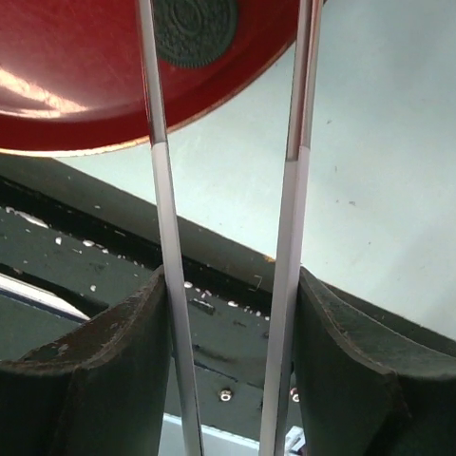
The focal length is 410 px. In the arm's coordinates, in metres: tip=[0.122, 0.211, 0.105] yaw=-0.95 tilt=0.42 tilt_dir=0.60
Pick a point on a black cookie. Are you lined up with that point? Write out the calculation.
Black cookie: pixel (192, 28)
Going straight down, the gripper lands at: (232, 181)
Gap right in the image ≈ -0.018 m
Gap up in the image ≈ 0.079 m
Image right, in the arm's axes = (cos(yaw), sin(yaw)) = (cos(-0.95), sin(-0.95)) = (0.582, -0.813)
Image up, in the arm's axes = (-sin(yaw), cos(yaw)) = (0.813, 0.582)
Move = gap right * image right + gap up * image up = -0.018 * (0.582, -0.813) + 0.079 * (0.813, 0.582) = (0.054, 0.061) m
Target = tip + move = (0.122, 0.211) + (0.054, 0.061) = (0.176, 0.272) m
Distance to move = sqrt(0.054^2 + 0.061^2) = 0.081 m
Lined up (within 0.02 m)? 0.081 >= 0.02, so no
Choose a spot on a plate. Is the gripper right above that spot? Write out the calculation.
Plate: pixel (68, 77)
Going straight down, the gripper lands at: (232, 181)
Gap right in the image ≈ -0.081 m
Gap up in the image ≈ 0.058 m
Image right, in the arm's axes = (cos(yaw), sin(yaw)) = (cos(-0.95), sin(-0.95)) = (0.582, -0.813)
Image up, in the arm's axes = (-sin(yaw), cos(yaw)) = (0.813, 0.582)
Move = gap right * image right + gap up * image up = -0.081 * (0.582, -0.813) + 0.058 * (0.813, 0.582) = (0.000, 0.100) m
Target = tip + move = (0.122, 0.211) + (0.000, 0.100) = (0.122, 0.311) m
Distance to move = sqrt(0.000^2 + 0.100^2) = 0.100 m
Lined up (within 0.02 m)? 0.100 >= 0.02, so no
